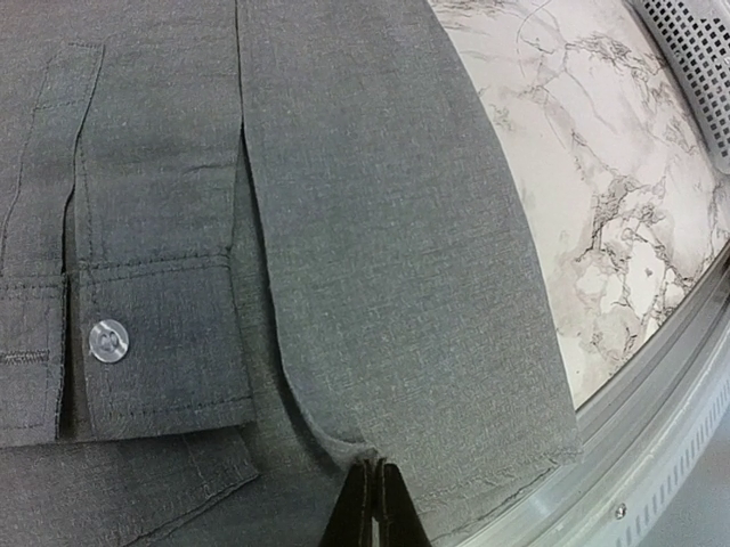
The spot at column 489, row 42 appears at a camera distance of 0.19 m.
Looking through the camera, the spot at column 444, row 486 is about 0.12 m away.
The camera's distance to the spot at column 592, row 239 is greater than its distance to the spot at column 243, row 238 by 0.07 m.
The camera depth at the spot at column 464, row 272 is 0.14 m.
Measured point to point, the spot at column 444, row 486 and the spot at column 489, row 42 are 0.22 m apart.
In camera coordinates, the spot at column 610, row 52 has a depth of 0.25 m.
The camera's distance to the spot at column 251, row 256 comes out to 0.12 m.
